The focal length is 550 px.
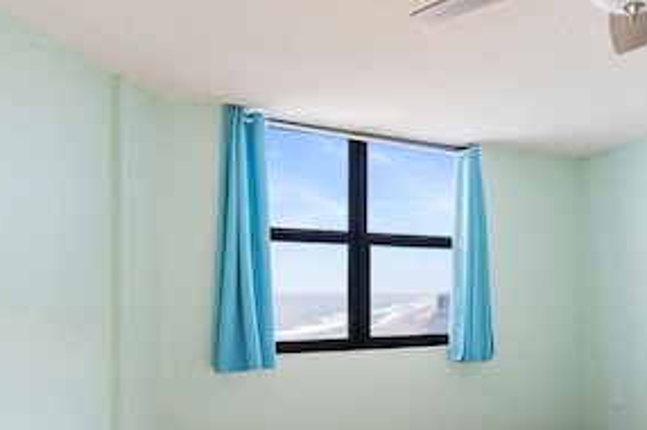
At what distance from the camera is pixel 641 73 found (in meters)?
2.33

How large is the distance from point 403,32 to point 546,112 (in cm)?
118

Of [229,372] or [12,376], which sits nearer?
[12,376]

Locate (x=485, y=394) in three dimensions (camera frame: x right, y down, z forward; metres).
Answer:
(1.10, 1.22, 3.44)

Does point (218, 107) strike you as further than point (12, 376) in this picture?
Yes

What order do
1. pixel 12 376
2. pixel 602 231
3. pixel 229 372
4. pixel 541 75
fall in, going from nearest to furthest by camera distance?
1. pixel 12 376
2. pixel 541 75
3. pixel 229 372
4. pixel 602 231

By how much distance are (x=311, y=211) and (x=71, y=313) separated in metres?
1.44

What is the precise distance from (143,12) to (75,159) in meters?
0.70

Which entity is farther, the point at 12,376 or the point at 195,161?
the point at 195,161

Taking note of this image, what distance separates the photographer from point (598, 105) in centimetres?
275

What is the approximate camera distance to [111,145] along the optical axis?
2.83 meters

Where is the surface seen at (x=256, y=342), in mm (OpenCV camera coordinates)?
(-326, 695, 2978)

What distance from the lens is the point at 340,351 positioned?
3251mm

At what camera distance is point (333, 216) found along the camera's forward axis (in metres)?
3.47

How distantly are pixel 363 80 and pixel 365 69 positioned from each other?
0.13m

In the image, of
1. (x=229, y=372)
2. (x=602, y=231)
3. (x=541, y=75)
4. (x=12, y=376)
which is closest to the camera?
(x=12, y=376)

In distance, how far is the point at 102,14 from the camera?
227 centimetres

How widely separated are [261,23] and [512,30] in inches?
35.5

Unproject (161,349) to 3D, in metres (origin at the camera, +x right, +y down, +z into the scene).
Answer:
(-0.80, 0.72, 3.00)

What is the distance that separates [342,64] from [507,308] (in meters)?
2.04

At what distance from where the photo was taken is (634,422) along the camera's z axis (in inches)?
123

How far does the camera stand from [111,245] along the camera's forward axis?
274cm

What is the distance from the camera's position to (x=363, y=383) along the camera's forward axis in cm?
325
